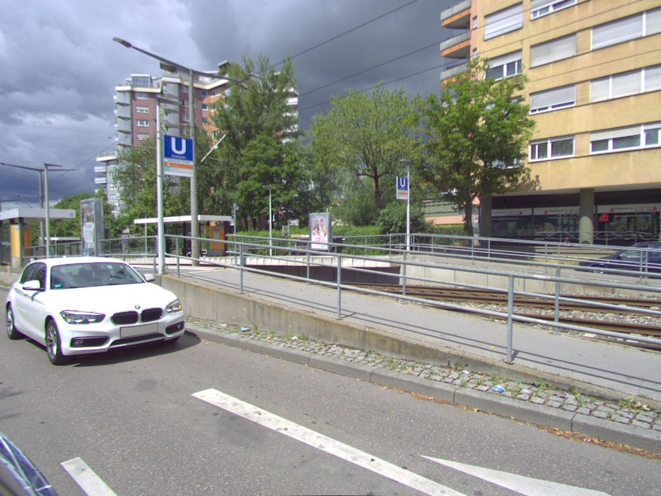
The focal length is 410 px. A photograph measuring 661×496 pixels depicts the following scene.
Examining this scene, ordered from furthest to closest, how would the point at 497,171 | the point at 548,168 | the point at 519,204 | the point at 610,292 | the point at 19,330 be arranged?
the point at 519,204 > the point at 497,171 > the point at 548,168 > the point at 610,292 > the point at 19,330

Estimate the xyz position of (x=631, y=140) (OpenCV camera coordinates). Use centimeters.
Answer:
(1586, -549, 2143)

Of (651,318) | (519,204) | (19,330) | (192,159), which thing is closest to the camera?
(19,330)

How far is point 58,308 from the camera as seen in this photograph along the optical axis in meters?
5.57

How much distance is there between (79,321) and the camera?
5.58 metres

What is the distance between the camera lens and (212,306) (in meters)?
7.84

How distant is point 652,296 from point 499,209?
63.6 ft

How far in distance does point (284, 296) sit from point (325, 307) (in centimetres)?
111

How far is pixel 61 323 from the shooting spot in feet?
17.7

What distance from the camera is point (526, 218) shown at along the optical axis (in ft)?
93.9

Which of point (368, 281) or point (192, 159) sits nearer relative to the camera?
point (192, 159)

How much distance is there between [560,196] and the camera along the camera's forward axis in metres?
27.0

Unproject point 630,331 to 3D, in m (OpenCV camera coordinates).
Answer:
(5.21, 1.41, 7.10)

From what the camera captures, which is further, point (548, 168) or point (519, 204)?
point (519, 204)

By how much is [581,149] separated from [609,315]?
1802 cm

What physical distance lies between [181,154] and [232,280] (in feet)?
10.7

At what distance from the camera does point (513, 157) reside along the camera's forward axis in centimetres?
2211

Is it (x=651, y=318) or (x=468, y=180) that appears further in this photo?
(x=468, y=180)

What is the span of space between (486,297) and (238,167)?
46639mm

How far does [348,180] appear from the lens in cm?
5046

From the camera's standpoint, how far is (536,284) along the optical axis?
42.0 ft

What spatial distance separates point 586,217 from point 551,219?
4.16 meters

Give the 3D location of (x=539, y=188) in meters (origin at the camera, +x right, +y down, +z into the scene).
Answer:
(12.48, -3.44, 24.40)
